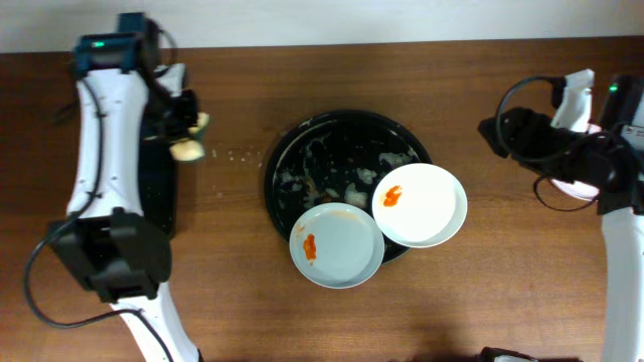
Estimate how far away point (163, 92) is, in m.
0.656
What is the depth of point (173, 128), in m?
0.710
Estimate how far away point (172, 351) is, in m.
0.622
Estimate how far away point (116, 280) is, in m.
0.526
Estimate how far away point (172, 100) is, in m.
0.684
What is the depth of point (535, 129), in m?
0.570
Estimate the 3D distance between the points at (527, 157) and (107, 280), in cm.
52.8
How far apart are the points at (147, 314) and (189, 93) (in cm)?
34.2
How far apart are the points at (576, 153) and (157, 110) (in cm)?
55.2
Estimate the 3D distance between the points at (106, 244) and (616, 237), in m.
0.542
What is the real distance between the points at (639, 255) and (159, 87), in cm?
59.7
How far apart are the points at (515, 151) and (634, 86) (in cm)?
14.3
